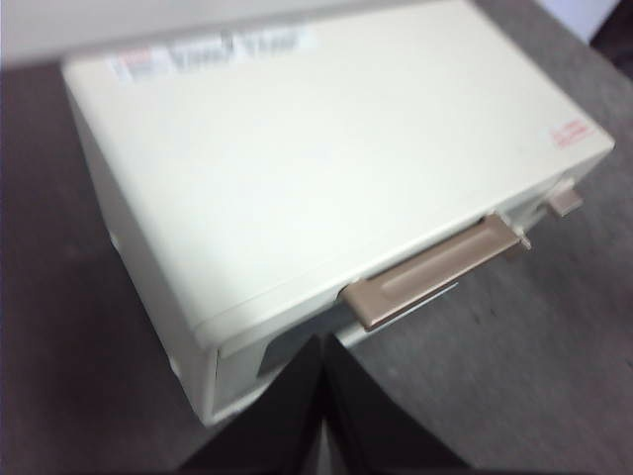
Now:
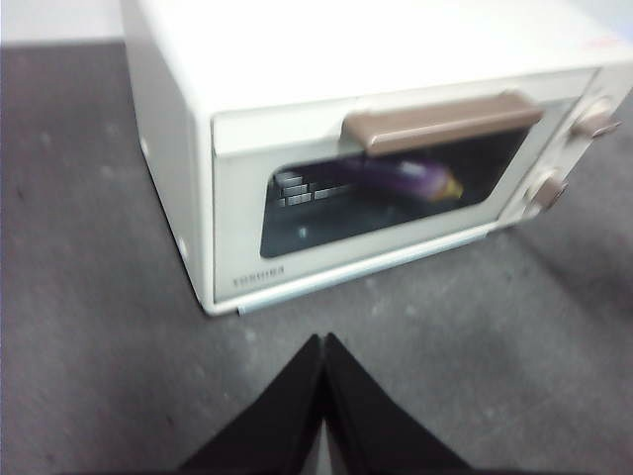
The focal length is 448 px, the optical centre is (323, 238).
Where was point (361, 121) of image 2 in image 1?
[357, 297]
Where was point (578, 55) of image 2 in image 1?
[552, 159]
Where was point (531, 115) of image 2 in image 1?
[511, 245]
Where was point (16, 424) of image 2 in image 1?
out of view
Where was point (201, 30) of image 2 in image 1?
[186, 214]
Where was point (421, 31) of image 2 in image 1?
[404, 158]
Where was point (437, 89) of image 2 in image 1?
[426, 241]
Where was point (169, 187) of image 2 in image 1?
[153, 309]
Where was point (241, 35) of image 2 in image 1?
[229, 212]
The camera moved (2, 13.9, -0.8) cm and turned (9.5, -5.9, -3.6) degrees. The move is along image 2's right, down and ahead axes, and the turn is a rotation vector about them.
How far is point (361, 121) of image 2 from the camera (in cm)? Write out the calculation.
Same point in image 1: (357, 297)
Lens distortion: small
Without the rotation = (357, 297) rotated by (-9.5, 5.9, 3.6) degrees = (400, 380)
Disparity in y = 380 - 121 = 259 px
Pixels from centre = 380 - 238 = 142 px
Depth = (focal length · move down - pixels from centre · move ahead) / disparity = (448 · 13.9 - 142 · (-0.8)) / 259 = (6227.2 - (-113.6)) / 259 = 6340.8 / 259 = 24.5 cm
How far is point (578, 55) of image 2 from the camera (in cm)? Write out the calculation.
Same point in image 1: (552, 159)
Lens distortion: small
Without the rotation = (552, 159) rotated by (-9.5, 5.9, 3.6) degrees = (613, 248)
Disparity in y = 248 - 55 = 193 px
Pixels from centre = 248 - 238 = 10 px
Depth = (focal length · move down - pixels from centre · move ahead) / disparity = (448 · 13.9 - 10 · (-0.8)) / 193 = (6227.2 - (-8)) / 193 = 6235.2 / 193 = 32.3 cm
